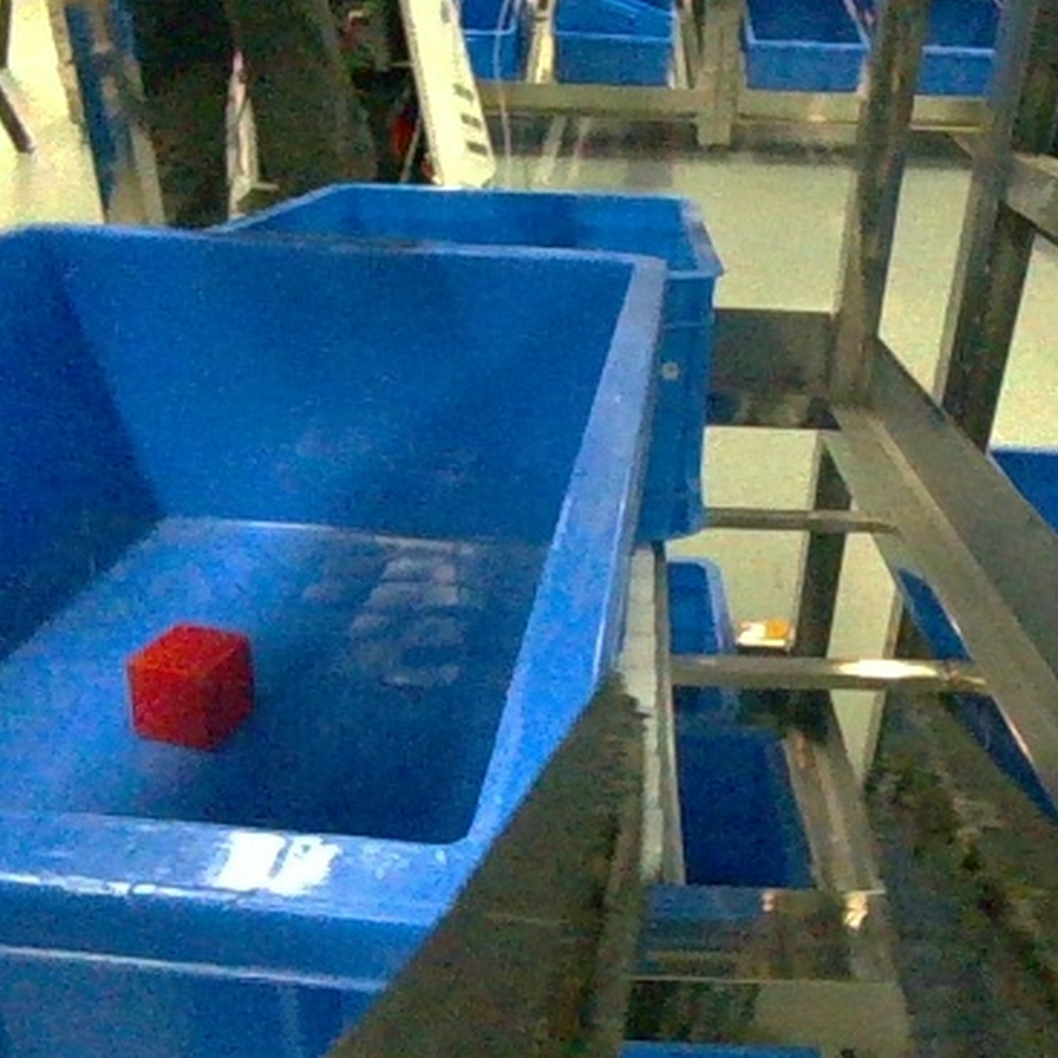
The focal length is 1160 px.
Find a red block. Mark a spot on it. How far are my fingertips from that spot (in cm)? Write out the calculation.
Where the fingertips would meet: at (752, 716), depth ~ 10.1 cm
Red block: at (188, 676), depth ~ 46.3 cm
Ahead = object depth - fingertip depth = 46.3 - 10.1 = 36.2 cm
Right of the fingertips ~ -19.3 cm
Down from the fingertips ~ 6.6 cm
Total distance = sqrt(ahead**2 + right**2 + down**2) = sqrt(36.2**2 + (-19.3)**2 + 6.6**2) = 41.6 cm
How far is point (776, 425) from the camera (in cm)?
107.8
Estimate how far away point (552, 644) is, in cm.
24.2
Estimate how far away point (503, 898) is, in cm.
7.2
